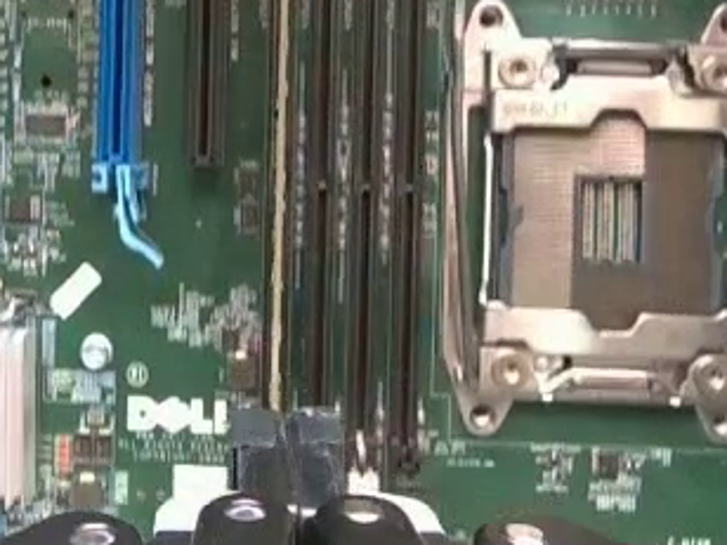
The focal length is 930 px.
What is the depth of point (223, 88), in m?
0.22
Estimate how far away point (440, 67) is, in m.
0.22
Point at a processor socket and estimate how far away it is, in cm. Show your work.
Pixel: (617, 168)
Endpoints: (609, 401), (619, 42)
Span in the image = √((619 - 609)² + (401 - 42)²) = 359 px
Physical span ≈ 8.3 cm
Depth = focal length · physical span / span in the image = 930 · 8.3 / 359 = 21.5 cm
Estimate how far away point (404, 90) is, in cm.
21.9
